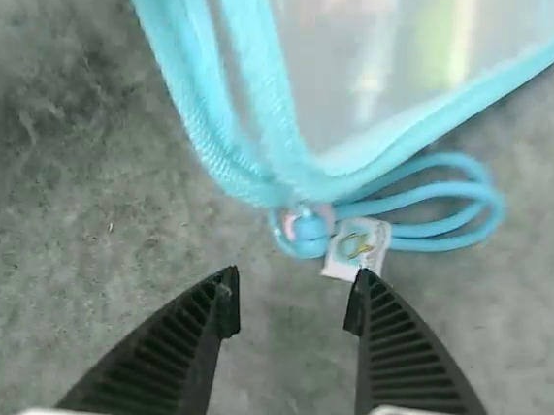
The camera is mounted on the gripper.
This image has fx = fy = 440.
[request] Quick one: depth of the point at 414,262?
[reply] 19.9 centimeters or so.
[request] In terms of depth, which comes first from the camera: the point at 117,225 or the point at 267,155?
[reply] Should be the point at 267,155.
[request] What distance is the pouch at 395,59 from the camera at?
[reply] Approximately 19.6 centimeters.
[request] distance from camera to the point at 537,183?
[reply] Maybe 21.6 centimeters.
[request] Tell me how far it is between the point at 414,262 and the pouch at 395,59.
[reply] Roughly 9.2 centimeters in a straight line.
